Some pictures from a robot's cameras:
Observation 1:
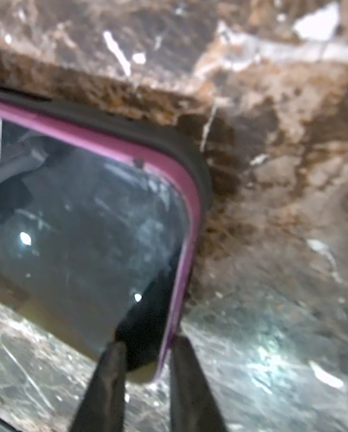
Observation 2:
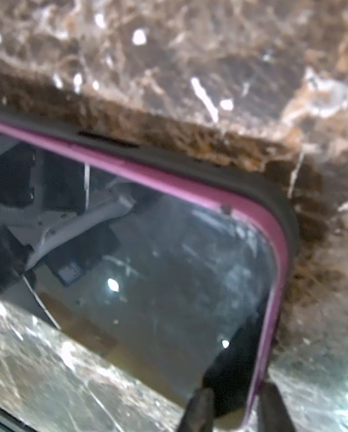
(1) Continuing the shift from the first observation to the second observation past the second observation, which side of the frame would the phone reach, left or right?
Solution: right
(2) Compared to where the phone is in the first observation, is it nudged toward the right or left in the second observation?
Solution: right
